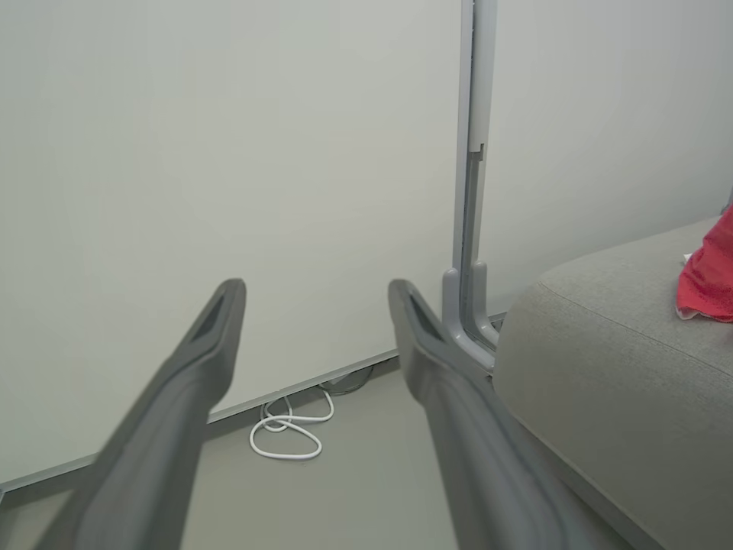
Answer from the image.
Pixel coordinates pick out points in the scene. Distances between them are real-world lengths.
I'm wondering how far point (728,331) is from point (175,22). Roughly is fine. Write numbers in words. Seventy-five centimetres
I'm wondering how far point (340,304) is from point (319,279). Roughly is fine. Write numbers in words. Eight centimetres
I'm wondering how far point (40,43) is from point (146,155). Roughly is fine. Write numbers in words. Eighteen centimetres
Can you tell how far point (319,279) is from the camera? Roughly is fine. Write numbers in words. Seventy-one centimetres
